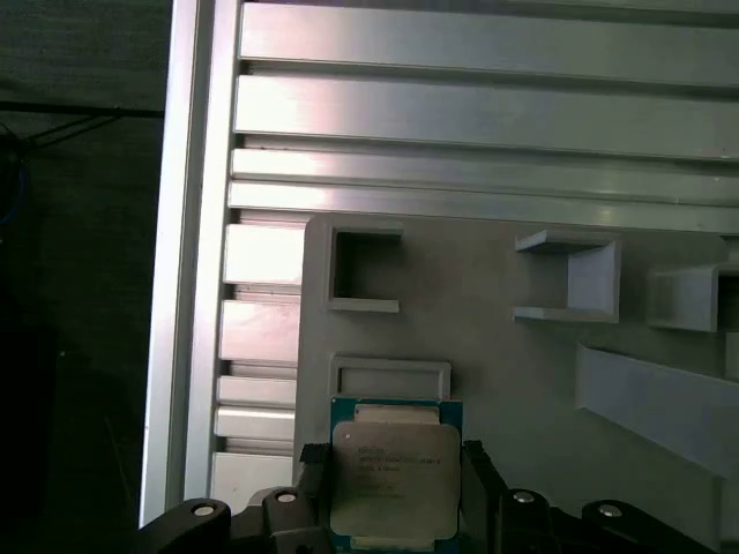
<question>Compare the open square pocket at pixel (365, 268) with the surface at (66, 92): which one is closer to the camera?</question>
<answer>open square pocket at pixel (365, 268)</answer>
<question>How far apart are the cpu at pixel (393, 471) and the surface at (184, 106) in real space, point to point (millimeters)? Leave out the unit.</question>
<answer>209</answer>
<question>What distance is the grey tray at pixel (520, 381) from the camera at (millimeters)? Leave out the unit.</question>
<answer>231</answer>
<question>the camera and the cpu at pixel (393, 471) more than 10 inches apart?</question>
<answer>nope</answer>
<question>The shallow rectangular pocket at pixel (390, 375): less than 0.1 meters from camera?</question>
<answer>nope</answer>
